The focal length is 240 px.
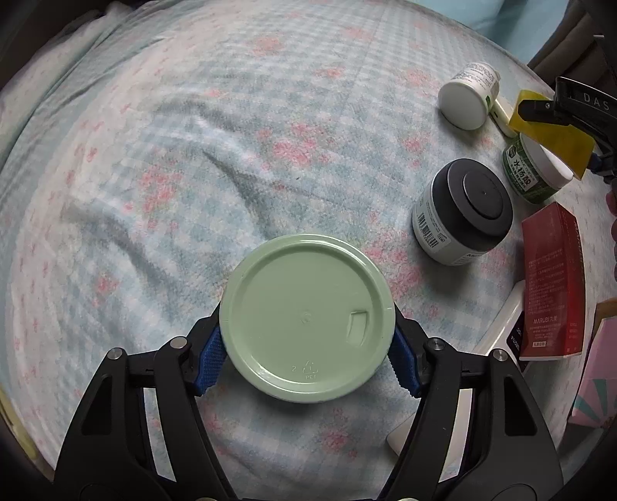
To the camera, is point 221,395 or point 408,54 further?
point 408,54

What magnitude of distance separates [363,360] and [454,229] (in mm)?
77

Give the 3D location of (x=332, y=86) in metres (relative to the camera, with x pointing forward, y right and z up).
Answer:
(0.173, 0.019, 0.126)

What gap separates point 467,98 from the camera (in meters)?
0.143

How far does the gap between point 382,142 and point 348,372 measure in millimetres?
147

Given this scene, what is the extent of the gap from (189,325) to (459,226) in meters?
0.153

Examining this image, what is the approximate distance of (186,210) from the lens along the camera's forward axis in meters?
0.137

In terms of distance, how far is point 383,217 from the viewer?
0.139m

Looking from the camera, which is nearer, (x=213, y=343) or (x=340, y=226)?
(x=213, y=343)

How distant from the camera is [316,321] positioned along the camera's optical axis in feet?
0.276

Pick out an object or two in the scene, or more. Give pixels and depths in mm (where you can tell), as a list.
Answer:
- pink carton [602,370]
- black-lidded white jar [463,212]: 97 mm
- white remote [498,335]: 111 mm
- red box [552,285]
- pale green lid [309,320]: 84 mm
- white-lidded green jar [532,174]

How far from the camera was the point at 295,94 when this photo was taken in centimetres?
16.8

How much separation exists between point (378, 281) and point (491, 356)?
56 millimetres

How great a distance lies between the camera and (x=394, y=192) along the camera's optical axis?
0.476 ft

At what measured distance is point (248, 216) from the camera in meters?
0.138

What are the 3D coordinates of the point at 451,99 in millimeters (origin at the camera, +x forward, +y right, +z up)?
(156, 125, 120)

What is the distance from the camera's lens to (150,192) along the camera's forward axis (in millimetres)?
139

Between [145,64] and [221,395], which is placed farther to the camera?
[145,64]
